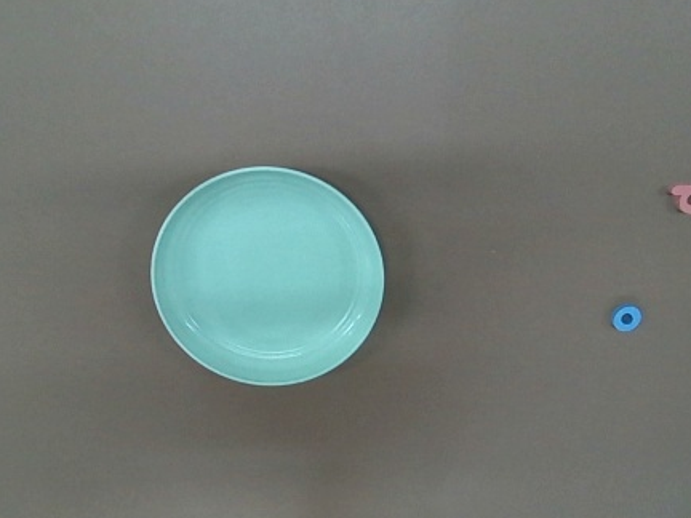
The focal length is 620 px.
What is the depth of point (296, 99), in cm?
49.5
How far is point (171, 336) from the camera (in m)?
0.579
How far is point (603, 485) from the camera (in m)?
0.637
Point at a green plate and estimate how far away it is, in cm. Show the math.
Pixel: (267, 266)
Edges: (152, 275), (383, 275)
Apparent span = 383 - 152 = 231 px
True span ≈ 19.6 cm
Distance from the camera = focal length · true span / apparent span = 620 · 19.6 / 231 = 52.6 cm
